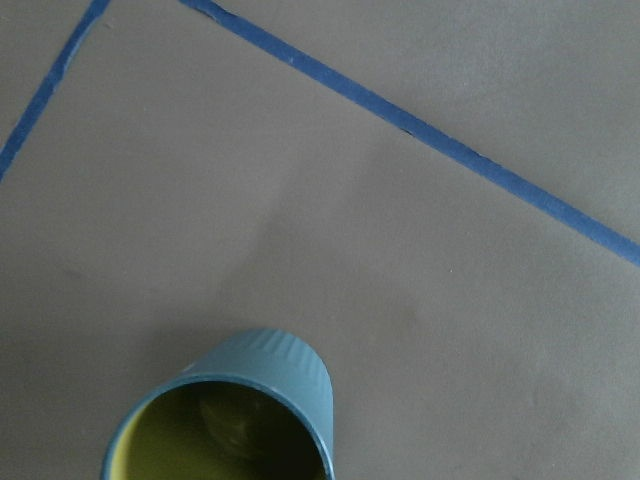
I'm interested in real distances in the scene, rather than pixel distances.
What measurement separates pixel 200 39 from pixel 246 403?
0.676ft

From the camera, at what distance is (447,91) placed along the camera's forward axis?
255 mm

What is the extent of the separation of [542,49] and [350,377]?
0.21 metres

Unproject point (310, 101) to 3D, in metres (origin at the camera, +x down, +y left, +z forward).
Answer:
(-0.077, 0.006, 0.259)

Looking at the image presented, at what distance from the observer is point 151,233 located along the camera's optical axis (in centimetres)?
26.2

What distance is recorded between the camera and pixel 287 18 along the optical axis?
0.26m

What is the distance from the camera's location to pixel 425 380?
0.837 feet

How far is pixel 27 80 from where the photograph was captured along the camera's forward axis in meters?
0.27

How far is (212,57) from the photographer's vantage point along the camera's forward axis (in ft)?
0.86

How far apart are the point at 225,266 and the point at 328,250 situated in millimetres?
59

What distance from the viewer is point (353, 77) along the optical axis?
0.26m

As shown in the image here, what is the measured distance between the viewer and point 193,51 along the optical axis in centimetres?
26.2

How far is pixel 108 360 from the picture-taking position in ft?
0.86

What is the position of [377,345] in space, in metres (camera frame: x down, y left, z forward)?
(0.059, -0.031, 0.256)

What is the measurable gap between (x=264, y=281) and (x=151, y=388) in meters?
0.09

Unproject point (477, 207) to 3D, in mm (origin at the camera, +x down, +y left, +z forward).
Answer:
(-17, -86, 254)

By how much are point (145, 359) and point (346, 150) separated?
0.16m

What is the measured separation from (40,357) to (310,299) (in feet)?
0.52
